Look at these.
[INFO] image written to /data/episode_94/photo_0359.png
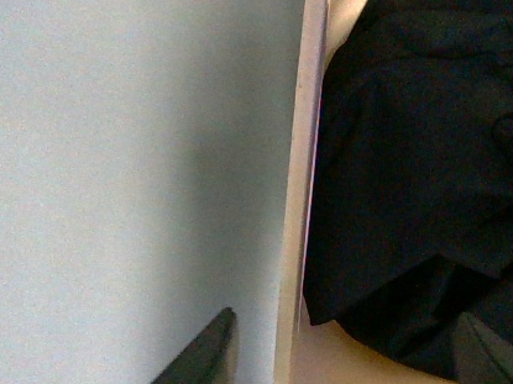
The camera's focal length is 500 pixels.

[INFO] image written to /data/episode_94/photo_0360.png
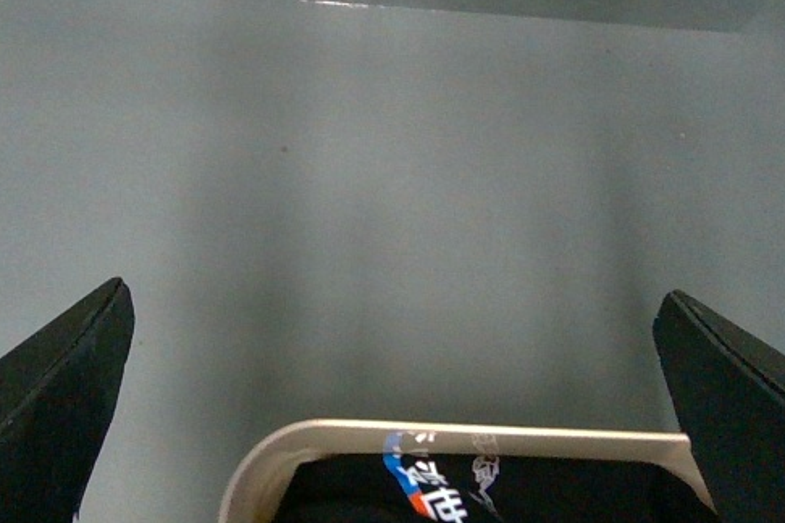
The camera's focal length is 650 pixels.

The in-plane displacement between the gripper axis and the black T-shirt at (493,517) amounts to ten centimetres right and thirty-five centimetres down.
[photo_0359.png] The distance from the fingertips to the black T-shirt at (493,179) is eighteen centimetres.
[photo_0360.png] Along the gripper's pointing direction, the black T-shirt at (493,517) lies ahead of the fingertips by nineteen centimetres.
